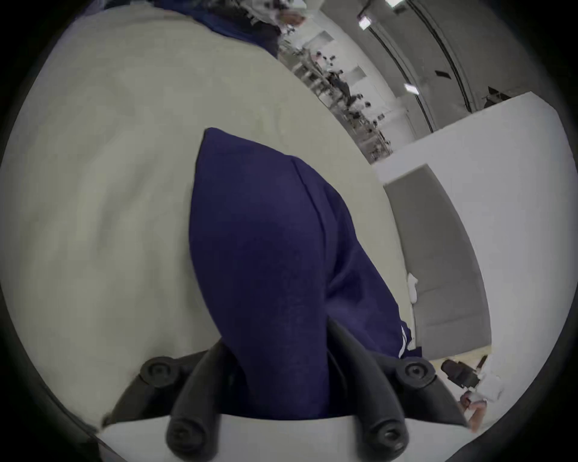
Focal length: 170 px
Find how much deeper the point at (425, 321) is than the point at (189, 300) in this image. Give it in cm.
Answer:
43.2 cm
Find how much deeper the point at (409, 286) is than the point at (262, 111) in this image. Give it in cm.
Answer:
39.5 cm
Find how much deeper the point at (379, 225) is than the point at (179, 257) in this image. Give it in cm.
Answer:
41.5 cm
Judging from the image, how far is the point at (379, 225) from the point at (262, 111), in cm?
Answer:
47.0 cm
